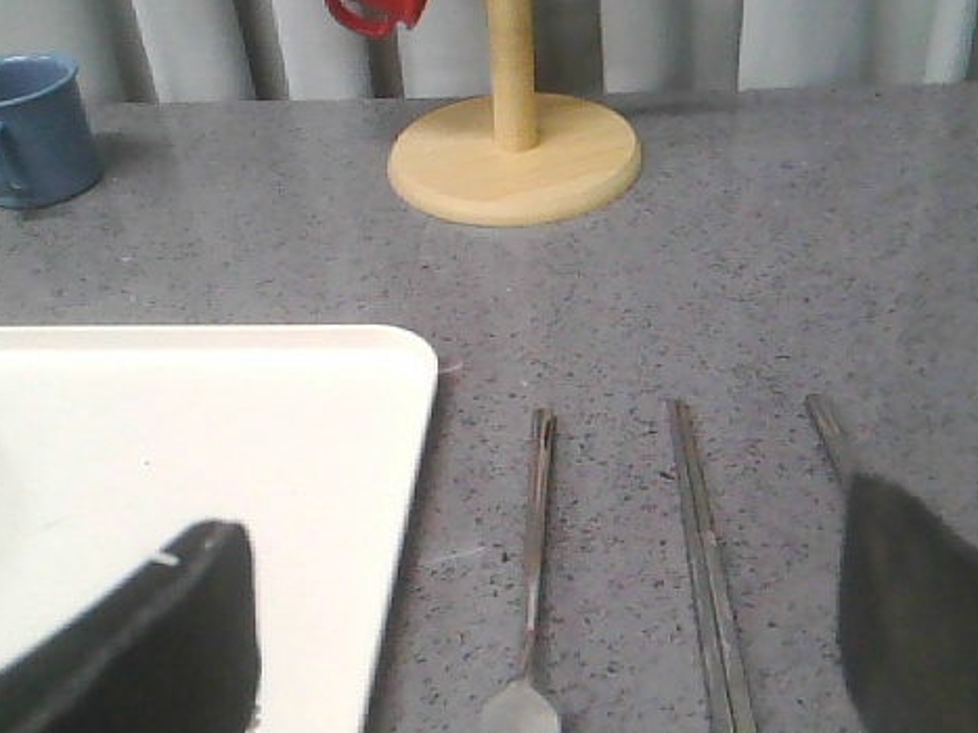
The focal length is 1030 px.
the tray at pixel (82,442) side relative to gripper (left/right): left
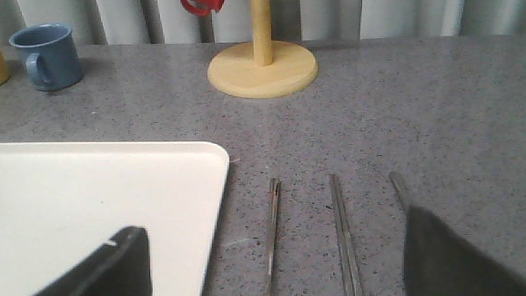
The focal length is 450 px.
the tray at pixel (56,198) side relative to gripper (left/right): left
